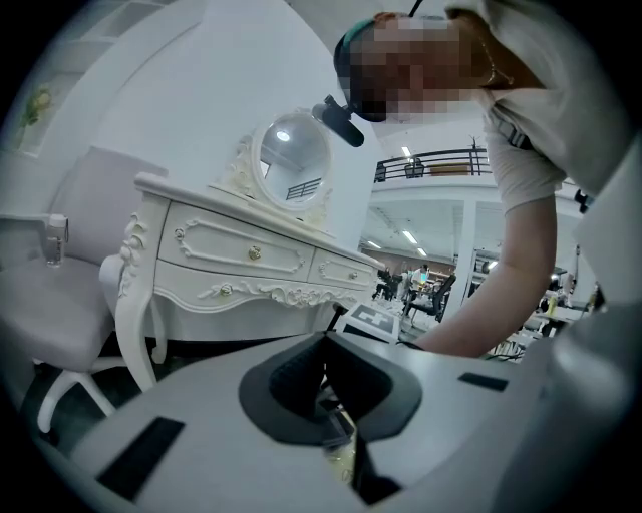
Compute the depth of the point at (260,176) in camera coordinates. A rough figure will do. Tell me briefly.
From where the picture was taken, the point at (260,176) is about 66 centimeters away.
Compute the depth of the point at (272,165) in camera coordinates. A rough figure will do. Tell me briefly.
From where the picture was taken, the point at (272,165) is about 74 centimeters away.
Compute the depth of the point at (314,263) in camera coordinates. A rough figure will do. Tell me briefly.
From where the picture was taken, the point at (314,263) is about 50 centimeters away.
